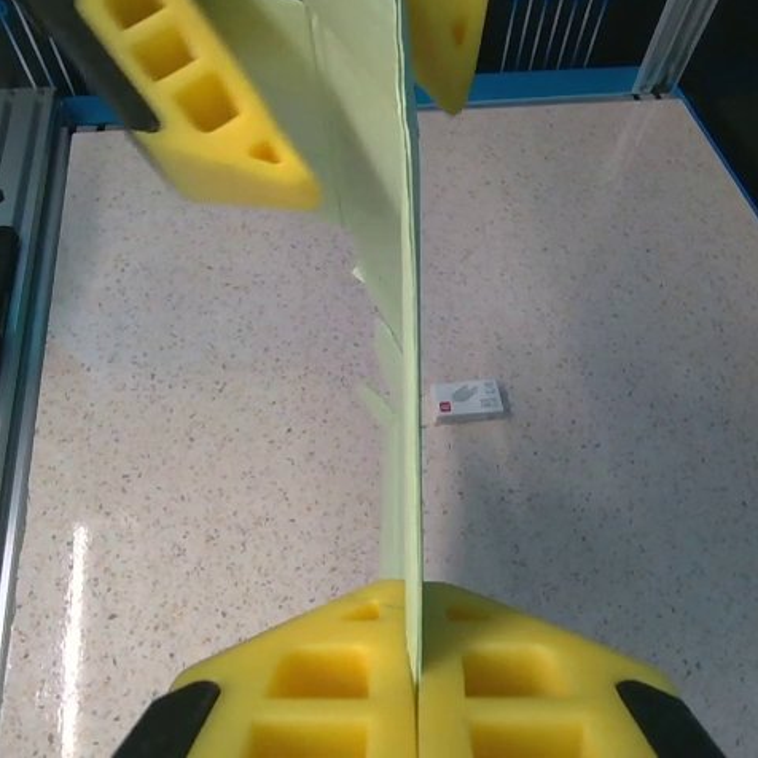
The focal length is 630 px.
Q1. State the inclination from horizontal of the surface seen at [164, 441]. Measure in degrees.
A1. About 0°.

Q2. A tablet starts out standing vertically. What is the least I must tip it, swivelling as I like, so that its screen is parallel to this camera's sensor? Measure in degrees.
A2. About 59°.

